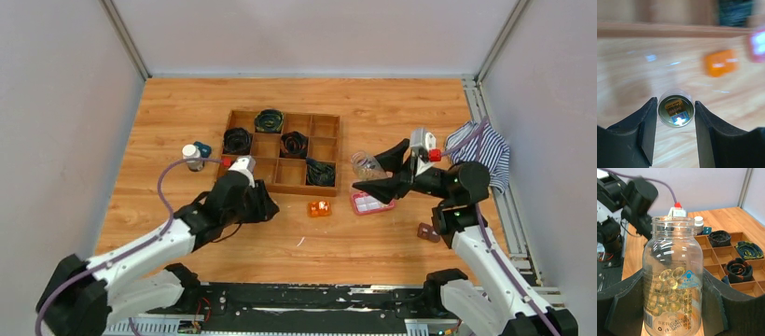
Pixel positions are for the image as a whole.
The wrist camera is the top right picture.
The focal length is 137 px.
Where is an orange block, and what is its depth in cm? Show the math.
Pixel: (720, 62)
Edges: (718, 51), (723, 74)
Size in the image = √((723 − 718)² + (74 − 51)²) = 24 px
Actual size ≈ 4.2 cm
Depth = focal length × actual size / size in the image = 137 × 4.2 / 24 = 24.0 cm
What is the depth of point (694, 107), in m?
0.14
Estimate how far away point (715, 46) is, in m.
0.26
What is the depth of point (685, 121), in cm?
8.6
